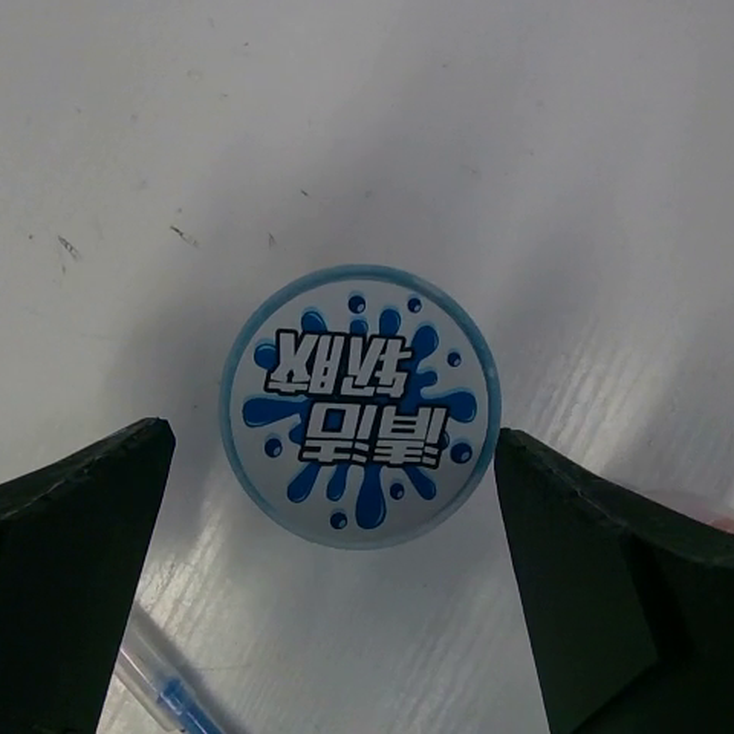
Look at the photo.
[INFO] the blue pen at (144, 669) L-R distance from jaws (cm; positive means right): -6
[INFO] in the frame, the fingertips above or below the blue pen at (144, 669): above
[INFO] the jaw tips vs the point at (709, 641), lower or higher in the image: higher
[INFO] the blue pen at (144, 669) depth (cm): 19
